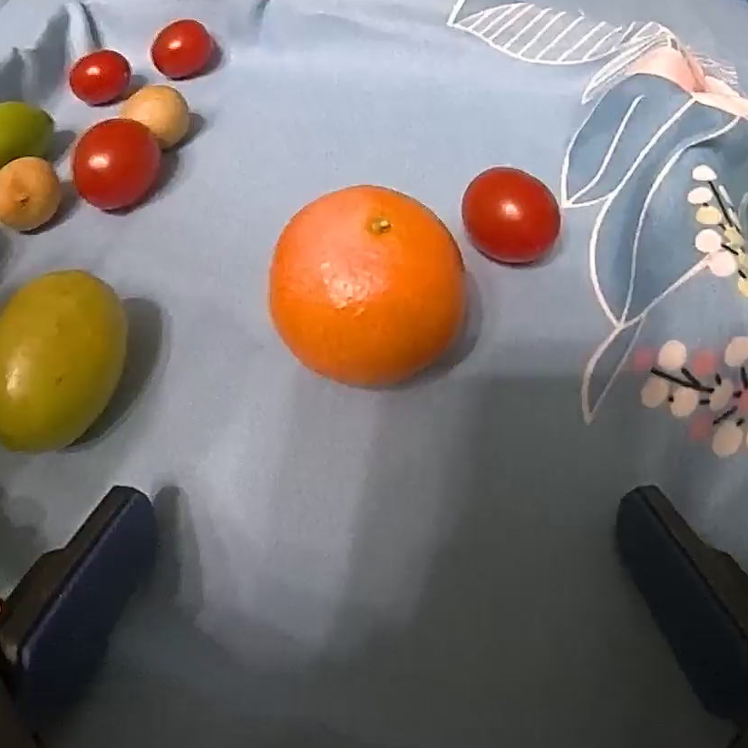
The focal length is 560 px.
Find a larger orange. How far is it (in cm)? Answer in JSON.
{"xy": [368, 286], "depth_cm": 11.0}
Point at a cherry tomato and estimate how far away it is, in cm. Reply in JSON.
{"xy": [510, 216], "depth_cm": 14.8}
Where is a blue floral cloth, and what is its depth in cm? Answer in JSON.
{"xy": [373, 540], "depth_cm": 11.3}
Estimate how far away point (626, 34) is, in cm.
20.0
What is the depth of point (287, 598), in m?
0.105
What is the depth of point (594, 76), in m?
0.205
